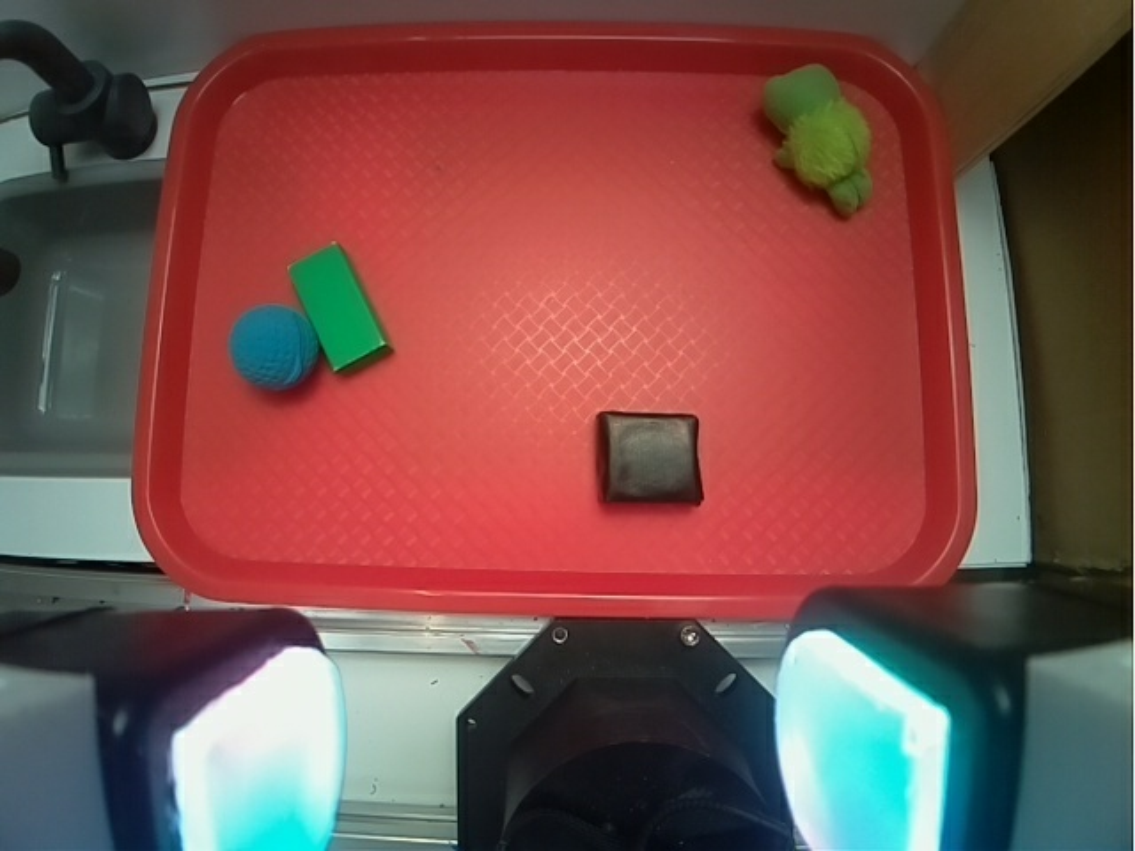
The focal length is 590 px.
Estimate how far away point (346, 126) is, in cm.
32.2
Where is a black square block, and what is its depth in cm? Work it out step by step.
Location: (649, 456)
Opposite edges: (598, 458), (697, 458)
Size in the image = 697 - 598 = 99 px
True size: about 4.9 cm
Distance = focal length * true size / size in the image = 590 * 4.9 / 99 = 29.2 cm
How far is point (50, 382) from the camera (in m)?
0.32
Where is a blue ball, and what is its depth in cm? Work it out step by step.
Location: (275, 346)
Opposite edges: (229, 348), (318, 348)
Size in the image = 318 - 229 = 89 px
True size: about 4.3 cm
Distance = focal length * true size / size in the image = 590 * 4.3 / 89 = 28.5 cm
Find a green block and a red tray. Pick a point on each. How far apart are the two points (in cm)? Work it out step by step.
Green block: pixel (339, 309), depth: about 30.0 cm
Red tray: pixel (532, 160), depth: about 31.8 cm
Gap across the image: about 13.2 cm
Depth gap = 31.8 - 30.0 = 1.8 cm
Total distance = sqrt(gap across the image^2 + depth gap^2) = sqrt(13.2^2 + 1.8^2) = 13.3 cm
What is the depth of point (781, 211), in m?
0.31
